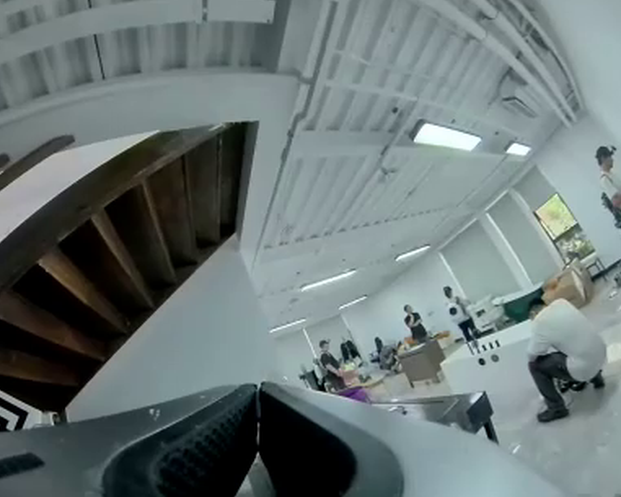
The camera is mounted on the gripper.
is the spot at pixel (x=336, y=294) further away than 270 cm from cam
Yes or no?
yes
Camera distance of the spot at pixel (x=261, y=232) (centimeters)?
It's roughly 233.5 cm from the lens.
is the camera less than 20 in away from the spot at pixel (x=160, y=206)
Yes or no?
no
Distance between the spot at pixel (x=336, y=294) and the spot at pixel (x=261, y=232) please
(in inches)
It comes to 138.0 in.
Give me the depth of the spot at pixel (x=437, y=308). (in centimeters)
That's 499.6 cm.
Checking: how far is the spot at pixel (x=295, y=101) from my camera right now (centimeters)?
Maybe 130.6 cm.
